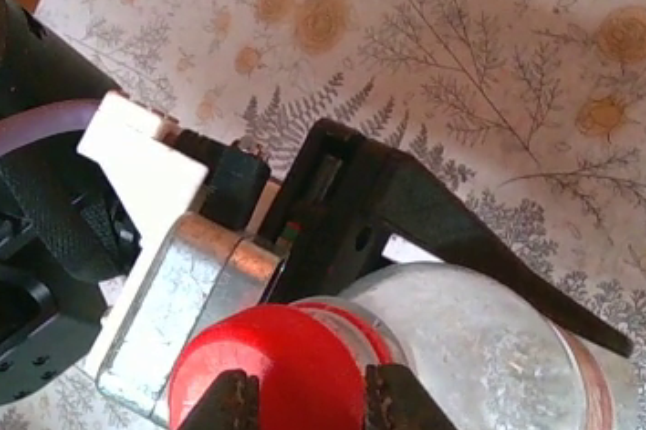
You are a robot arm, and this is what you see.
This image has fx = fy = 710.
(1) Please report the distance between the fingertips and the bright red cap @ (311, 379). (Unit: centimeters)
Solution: Roughly 0.5cm.
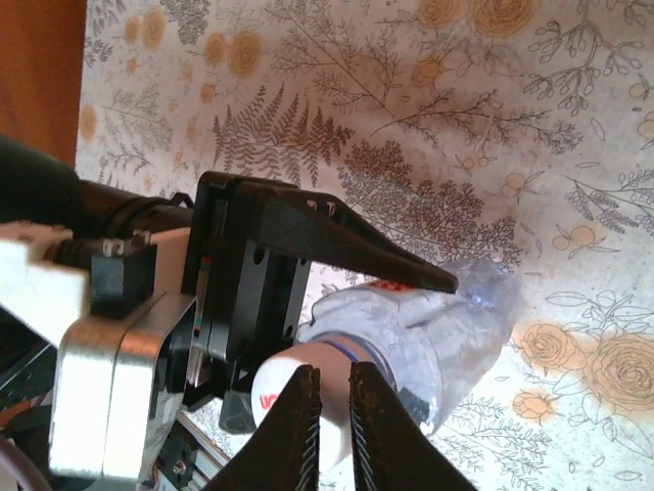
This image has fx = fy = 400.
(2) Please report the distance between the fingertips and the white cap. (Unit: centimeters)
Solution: Roughly 1.1cm.
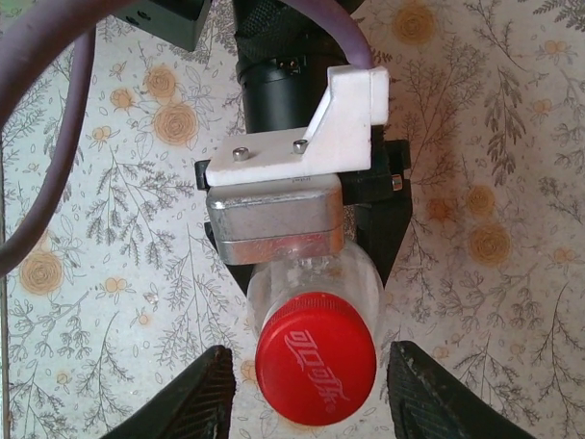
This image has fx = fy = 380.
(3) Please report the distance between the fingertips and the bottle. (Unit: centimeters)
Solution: Roughly 1.5cm.
